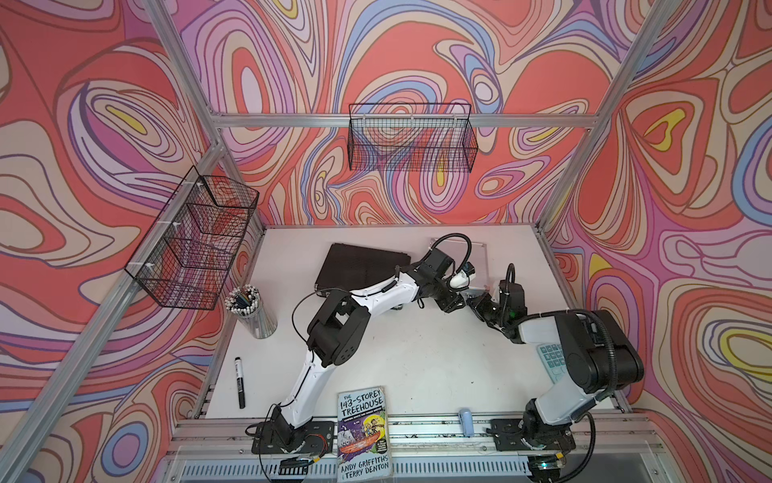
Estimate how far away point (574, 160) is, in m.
1.01
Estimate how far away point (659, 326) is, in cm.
72.3
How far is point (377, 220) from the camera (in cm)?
125.0
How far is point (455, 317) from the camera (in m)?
0.96
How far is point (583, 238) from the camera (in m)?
1.01
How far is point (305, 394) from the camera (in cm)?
59.8
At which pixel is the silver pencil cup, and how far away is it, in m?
(249, 308), 0.790 m
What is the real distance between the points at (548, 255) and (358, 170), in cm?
81.0
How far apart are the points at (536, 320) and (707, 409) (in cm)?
38.9
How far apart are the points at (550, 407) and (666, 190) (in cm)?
57.5
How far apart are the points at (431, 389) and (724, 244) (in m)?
0.72
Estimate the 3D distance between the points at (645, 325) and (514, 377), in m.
0.36
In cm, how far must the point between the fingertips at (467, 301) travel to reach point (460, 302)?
16.6
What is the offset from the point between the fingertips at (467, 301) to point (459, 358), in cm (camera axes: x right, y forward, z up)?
-5.1, -10.1, -15.3
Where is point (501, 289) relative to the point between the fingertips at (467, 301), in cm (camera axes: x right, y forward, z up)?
3.9, -18.9, 6.3
